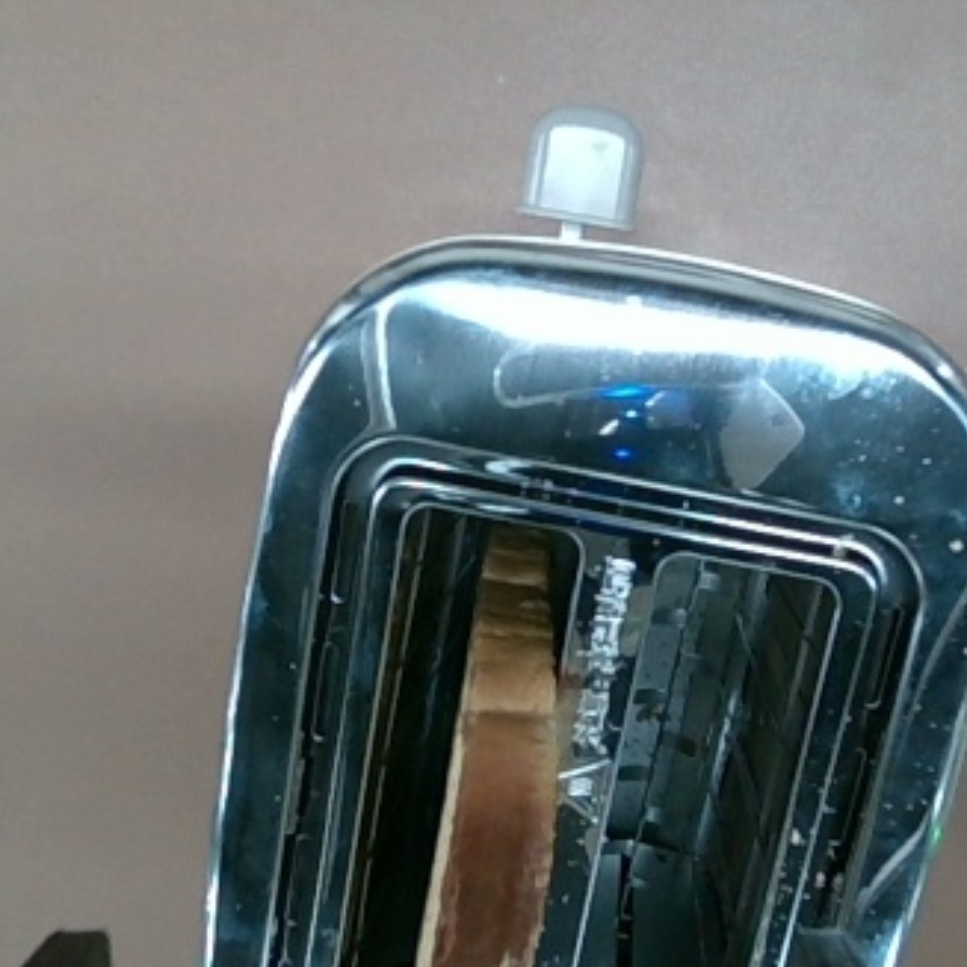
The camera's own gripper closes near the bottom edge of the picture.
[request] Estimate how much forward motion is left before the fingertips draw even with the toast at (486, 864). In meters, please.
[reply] Estimated 0.033 meters.
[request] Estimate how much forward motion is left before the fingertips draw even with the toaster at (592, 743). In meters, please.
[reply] Estimated 0.072 meters.
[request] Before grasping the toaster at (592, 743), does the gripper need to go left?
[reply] Nope
